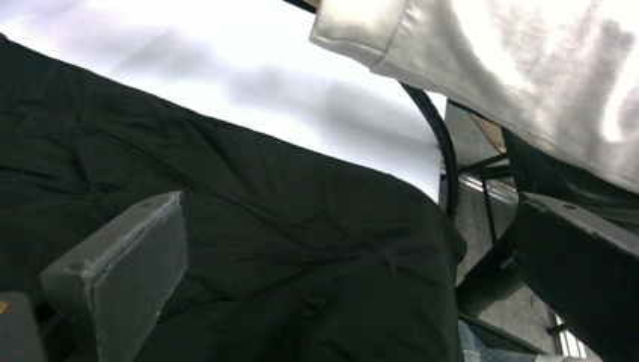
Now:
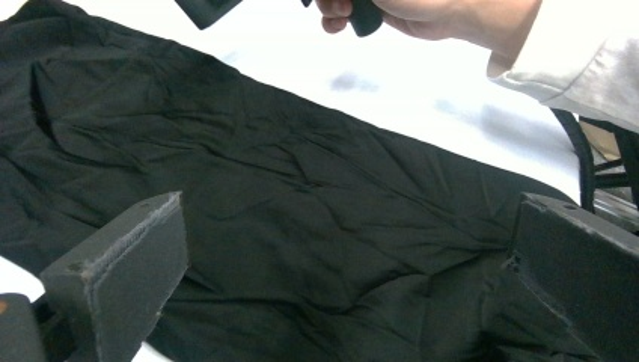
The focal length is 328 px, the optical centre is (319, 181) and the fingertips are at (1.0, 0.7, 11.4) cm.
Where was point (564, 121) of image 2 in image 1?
[419, 102]
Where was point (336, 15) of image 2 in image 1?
out of view
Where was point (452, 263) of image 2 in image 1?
[273, 281]
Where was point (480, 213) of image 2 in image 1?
[318, 216]
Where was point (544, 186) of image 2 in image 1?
[403, 183]
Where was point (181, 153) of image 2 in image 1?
out of view
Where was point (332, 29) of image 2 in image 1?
out of view
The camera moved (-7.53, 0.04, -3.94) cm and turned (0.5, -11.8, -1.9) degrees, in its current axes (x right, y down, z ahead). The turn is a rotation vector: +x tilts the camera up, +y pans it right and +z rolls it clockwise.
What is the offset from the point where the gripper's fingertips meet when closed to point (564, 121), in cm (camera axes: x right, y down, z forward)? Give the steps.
In image 1: (419, 102)
Lens distortion: small
Corrected for the turn = (419, 102) rotated by (-0.5, 11.8, 1.9) degrees = (502, 103)
Disparity in x = 502 - 564 = -62 px
Pixels from centre = 502 - 319 = 183 px
Depth = (focal length * move right - pixels from centre * move ahead) / disparity = (328 * (-7.53) - 183 * (-3.94)) / (-62) = (-2469.84 - (-721.02)) / (-62) = -1748.82 / (-62) = 28.2 cm
Right of the camera ≈ 21.3 cm
Down from the camera ≈ -5.2 cm
Offset = (right, down, depth) - fingertips = (21.3, -5.2, 28.2) - (1.0, 0.7, 11.4) = (20.3, -5.9, 16.8) cm
Between the fingers? no
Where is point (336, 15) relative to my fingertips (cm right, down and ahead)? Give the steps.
In image 1: out of view, so can't triangulate
Depth ≈ 24.0 cm
Right of the camera = (x - centre x) * depth / focal length = (336 - 319) * 24.0 / 328 = 1.2 cm
Down from the camera = (y - centre y) * depth / focal length = (15 - 181) * 24.0 / 328 = -12.1 cm
Offset = (right, down, depth) - fingertips = (1.2, -12.1, 24.0) - (1.0, 0.7, 11.4) = (0.2, -12.8, 12.6) cm
Between the fingers? no
